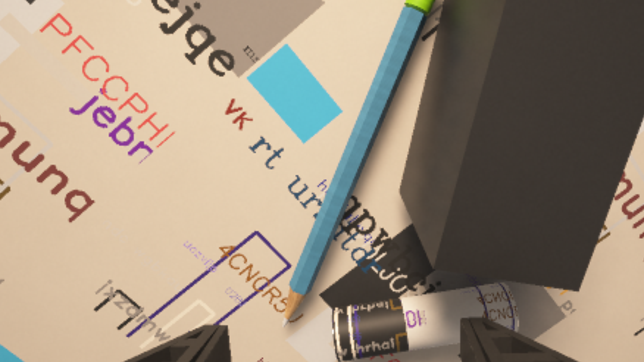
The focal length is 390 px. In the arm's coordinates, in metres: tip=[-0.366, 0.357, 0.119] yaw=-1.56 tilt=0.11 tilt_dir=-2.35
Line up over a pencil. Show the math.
Pencil: pixel (365, 131)
Where the gripper would land: (344, 267)
Error right in the picture ≈ 0.010 m
Error up in the picture ≈ 0.052 m
Picture right, in the arm's axes = (cos(yaw), sin(yaw)) = (cos(-1.56), sin(-1.56)) = (0.011, -1.000)
Picture up, in the arm's axes = (-sin(yaw), cos(yaw)) = (1.000, 0.011)
Move = error right × picture right + error up × picture up = 0.010 × (0.011, -1.000) + 0.052 × (1.000, 0.011) = (0.052, -0.009) m
New position = tip + move = (-0.366, 0.357) + (0.052, -0.009) = (-0.314, 0.348) m
Length of the move = √(0.052² + (-0.009)²) = 0.053 m
Lined up already (within 0.02 m)? 0.053 ≥ 0.02, so no
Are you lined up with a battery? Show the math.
Battery: pixel (418, 321)
Where the gripper would land: (344, 267)
Error right in the picture ≈ 0.025 m
Error up in the picture ≈ -0.014 m
Picture right, in the arm's axes = (cos(yaw), sin(yaw)) = (cos(-1.56), sin(-1.56)) = (0.011, -1.000)
Picture up, in the arm's axes = (-sin(yaw), cos(yaw)) = (1.000, 0.011)
Move = error right × picture right + error up × picture up = 0.025 × (0.011, -1.000) + (-0.014) × (1.000, 0.011) = (-0.014, -0.025) m
New position = tip + move = (-0.366, 0.357) + (-0.014, -0.025) = (-0.380, 0.332) m
Length of the move = √((-0.014)² + (-0.025)²) = 0.029 m
Lined up (within 0.02 m)? 0.029 ≥ 0.02, so no
